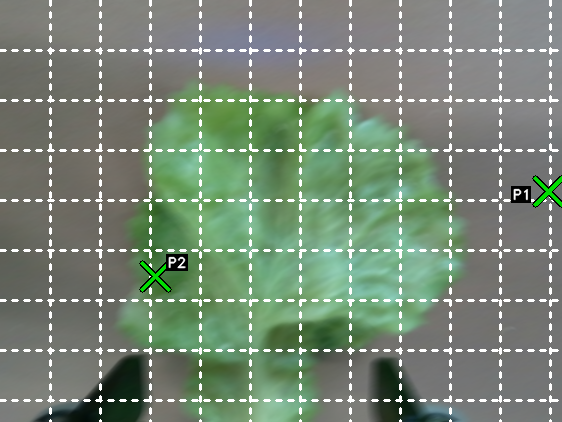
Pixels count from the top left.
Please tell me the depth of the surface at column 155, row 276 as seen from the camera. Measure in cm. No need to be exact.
15 cm
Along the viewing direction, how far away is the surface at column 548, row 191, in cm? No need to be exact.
14 cm
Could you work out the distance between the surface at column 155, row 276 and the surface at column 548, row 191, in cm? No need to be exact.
15 cm
